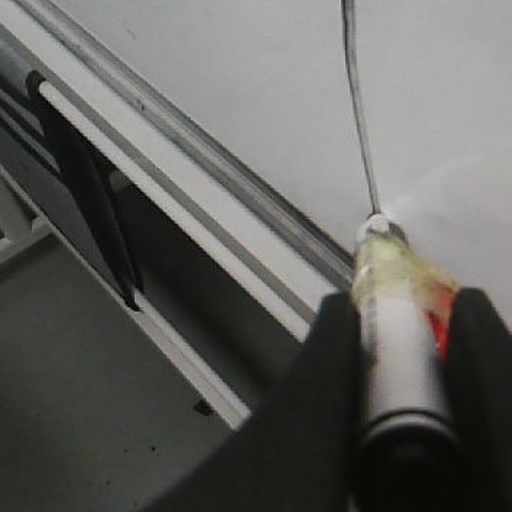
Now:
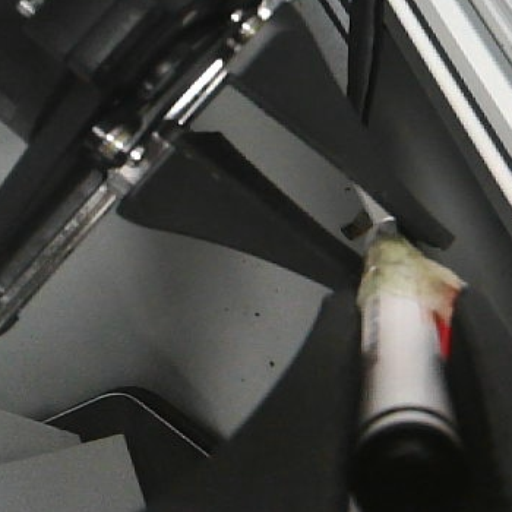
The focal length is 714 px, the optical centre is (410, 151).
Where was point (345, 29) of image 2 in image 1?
[58, 171]
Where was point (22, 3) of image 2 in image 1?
out of view
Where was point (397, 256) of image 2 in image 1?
moved
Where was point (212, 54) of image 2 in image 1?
out of view
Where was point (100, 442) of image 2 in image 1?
out of view
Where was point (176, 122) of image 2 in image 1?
out of view
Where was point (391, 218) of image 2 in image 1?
moved
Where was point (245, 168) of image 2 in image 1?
moved
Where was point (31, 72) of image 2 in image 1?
out of view
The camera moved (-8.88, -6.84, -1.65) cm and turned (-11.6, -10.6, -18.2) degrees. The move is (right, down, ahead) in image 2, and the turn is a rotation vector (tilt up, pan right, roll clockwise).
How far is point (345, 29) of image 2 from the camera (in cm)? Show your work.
Same point in image 1: (58, 171)
Lens distortion: small
Without the rotation = (58, 171) rotated by (11.6, 10.6, 18.2) degrees = (234, -56)
Disparity in x = 234 - 345 = -111 px
Pixels from centre = 234 - 410 = -176 px
Depth = (focal length * move right - pixels from centre * move ahead) / disparity = (714 * (-8.88) - (-176) * (-1.65)) / (-111) = (-6340.32 - 290.4) / (-111) = -6630.72 / (-111) = 59.7 cm
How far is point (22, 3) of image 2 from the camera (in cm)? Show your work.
Same point in image 1: out of view, so can't triangulate
Depth ≈ 15.9 cm
